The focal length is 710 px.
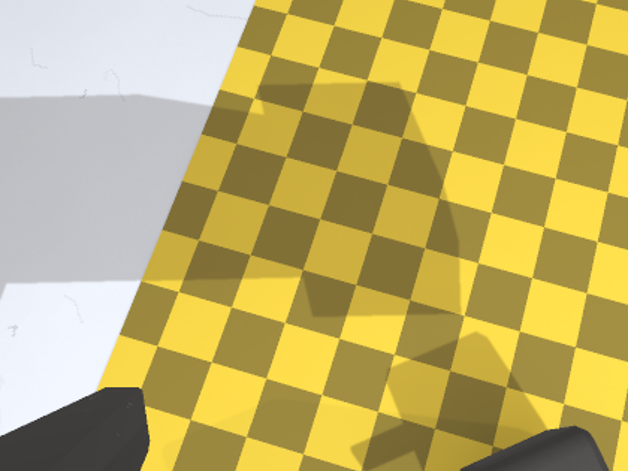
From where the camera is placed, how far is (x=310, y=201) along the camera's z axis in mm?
195

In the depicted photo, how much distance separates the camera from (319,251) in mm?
190

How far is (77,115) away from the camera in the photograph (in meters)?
0.21

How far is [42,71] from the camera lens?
0.21 m

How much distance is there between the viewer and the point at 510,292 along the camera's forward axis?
7.15 inches

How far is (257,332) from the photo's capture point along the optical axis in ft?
0.61

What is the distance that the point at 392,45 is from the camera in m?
0.21

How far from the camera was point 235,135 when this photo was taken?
0.665ft

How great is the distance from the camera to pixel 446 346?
179 millimetres
